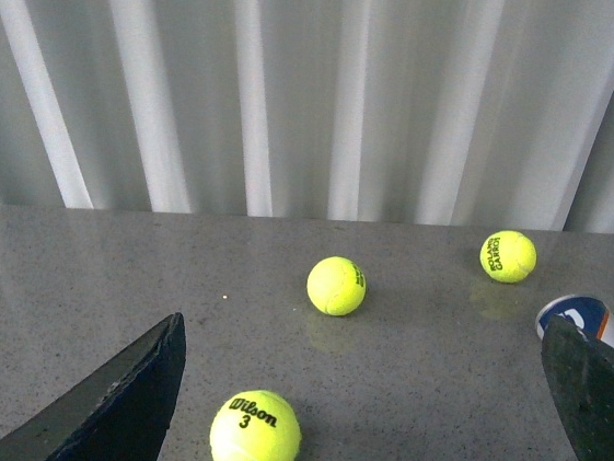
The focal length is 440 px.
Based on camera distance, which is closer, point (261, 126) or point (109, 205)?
point (261, 126)

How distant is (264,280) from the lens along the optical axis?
563mm

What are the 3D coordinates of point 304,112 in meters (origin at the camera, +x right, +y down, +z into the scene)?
(-0.003, -0.173, 0.645)

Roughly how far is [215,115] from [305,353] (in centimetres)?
38.9

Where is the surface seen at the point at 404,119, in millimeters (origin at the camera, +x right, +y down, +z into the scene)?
(144, -162, 642)

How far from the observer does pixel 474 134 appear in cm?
62.4

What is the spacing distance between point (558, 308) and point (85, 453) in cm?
45.0

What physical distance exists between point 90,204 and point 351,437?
55.3cm

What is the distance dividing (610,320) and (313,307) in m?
0.300

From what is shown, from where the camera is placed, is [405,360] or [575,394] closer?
[575,394]

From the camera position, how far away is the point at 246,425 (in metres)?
0.311

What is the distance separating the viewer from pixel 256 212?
0.717m

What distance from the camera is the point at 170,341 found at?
9.1 centimetres

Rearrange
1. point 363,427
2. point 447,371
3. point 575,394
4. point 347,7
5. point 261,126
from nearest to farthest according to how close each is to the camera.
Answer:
point 575,394
point 363,427
point 447,371
point 347,7
point 261,126

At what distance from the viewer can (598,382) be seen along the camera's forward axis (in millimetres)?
79

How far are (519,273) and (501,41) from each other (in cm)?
30.2

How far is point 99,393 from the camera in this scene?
7.2cm

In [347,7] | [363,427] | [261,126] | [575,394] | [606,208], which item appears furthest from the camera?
[606,208]

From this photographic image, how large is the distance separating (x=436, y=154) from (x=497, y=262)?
0.631 ft

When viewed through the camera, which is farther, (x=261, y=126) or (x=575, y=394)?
(x=261, y=126)

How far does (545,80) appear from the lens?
0.607 meters

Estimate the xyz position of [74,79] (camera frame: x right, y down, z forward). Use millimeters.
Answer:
(-320, -208, 613)

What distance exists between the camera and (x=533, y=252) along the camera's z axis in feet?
1.812
